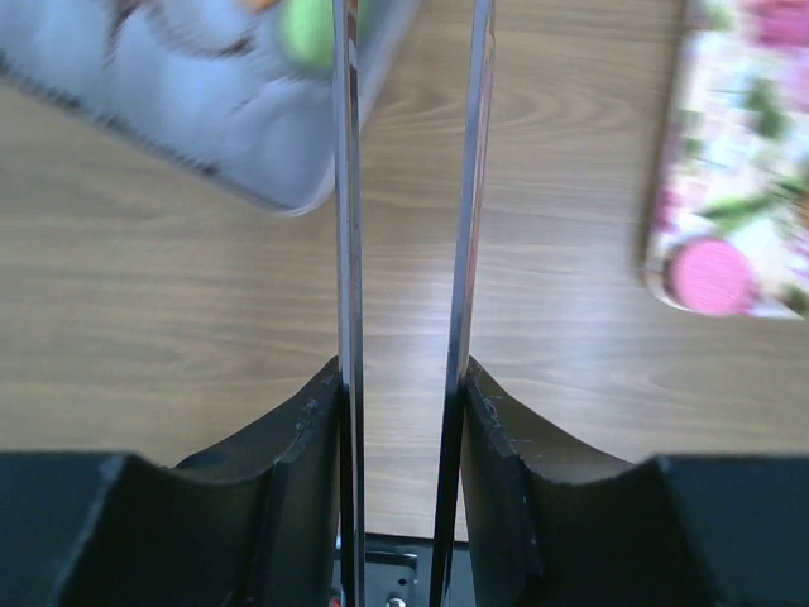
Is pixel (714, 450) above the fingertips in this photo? no
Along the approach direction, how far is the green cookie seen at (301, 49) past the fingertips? 6.9 in
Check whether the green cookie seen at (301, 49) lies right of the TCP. no
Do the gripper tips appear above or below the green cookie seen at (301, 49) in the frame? below
